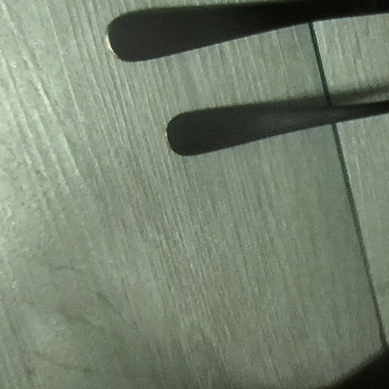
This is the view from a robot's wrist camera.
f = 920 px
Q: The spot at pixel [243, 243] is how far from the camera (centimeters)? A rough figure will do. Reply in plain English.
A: It's 46 cm away.
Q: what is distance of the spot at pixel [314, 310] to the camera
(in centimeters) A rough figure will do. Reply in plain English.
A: Looks like 47 cm.
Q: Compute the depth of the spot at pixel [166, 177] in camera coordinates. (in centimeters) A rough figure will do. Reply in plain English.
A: I'd estimate 45 cm.
